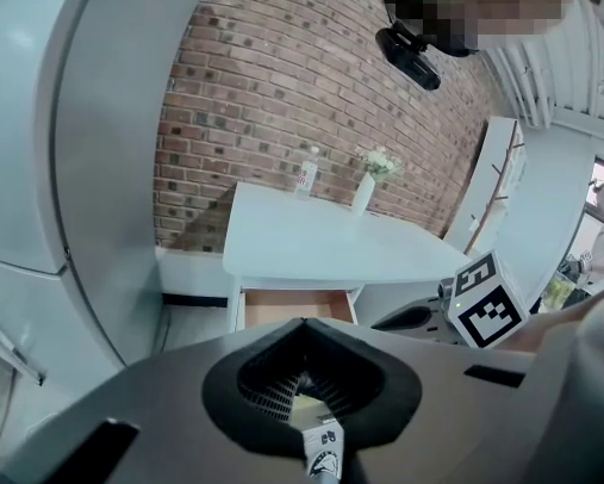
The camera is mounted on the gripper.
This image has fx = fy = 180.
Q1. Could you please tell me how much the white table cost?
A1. The photo can't show what the table cost, so I can't tell.

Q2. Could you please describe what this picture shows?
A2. A wide-angle view from a gripper shows a white table with an open drawer, a bottle and a vase of white flowers on top, a brick wall behind it, and a second gripper with black-and-white markers on the right.

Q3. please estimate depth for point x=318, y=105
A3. 0.65 m

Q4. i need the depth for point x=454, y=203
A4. 1.33 m

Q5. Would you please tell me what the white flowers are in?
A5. The white flowers are in a white vase.

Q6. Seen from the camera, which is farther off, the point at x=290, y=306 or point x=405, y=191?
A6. point x=405, y=191

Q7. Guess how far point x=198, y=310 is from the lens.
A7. 0.90 m

